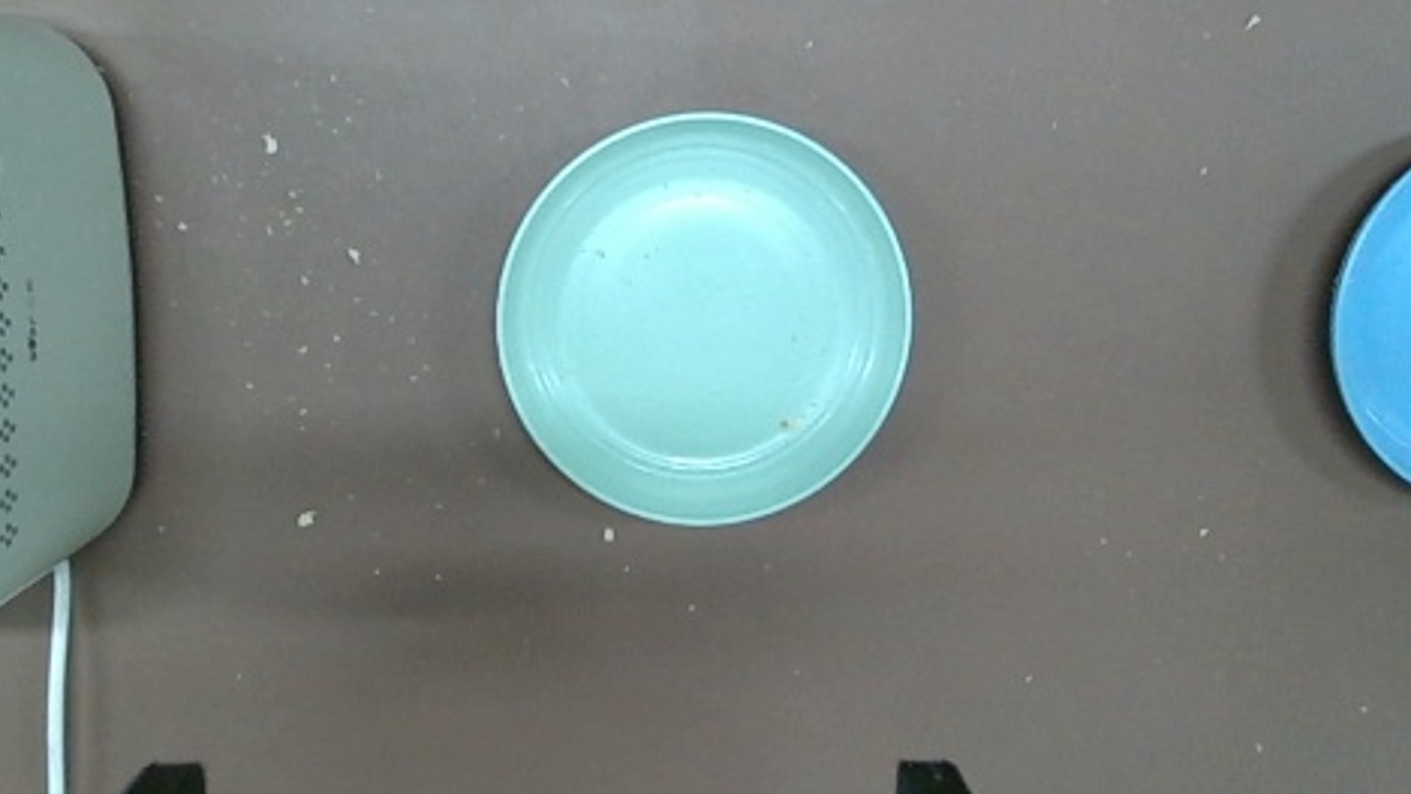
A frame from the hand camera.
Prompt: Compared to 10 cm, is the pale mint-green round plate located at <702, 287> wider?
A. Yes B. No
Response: A

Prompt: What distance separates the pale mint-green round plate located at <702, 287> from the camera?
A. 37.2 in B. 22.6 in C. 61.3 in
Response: B

